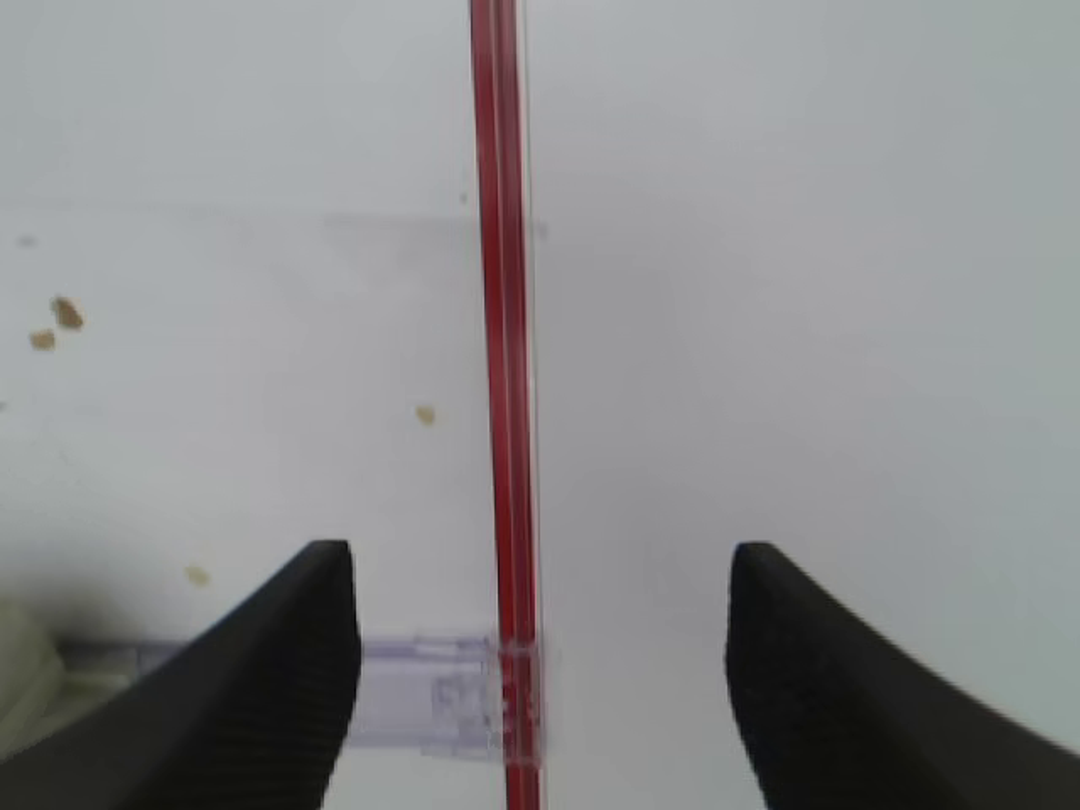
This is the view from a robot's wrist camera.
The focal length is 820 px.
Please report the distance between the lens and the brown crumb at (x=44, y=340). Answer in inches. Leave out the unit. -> 8.5
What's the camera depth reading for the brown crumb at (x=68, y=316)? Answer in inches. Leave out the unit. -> 8.4
